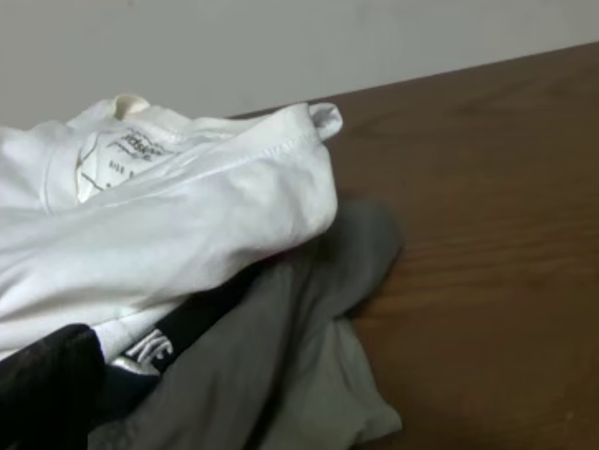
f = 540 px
Question: Required end-effector translation to the grey fabric at <336, 416> in meters?
Answer: left 0.009, down 0.139, forward 0.097

Question: How big is the gap between the gripper tips and the white garment at <38, 248> in meters? Digits only.
Answer: 0.166

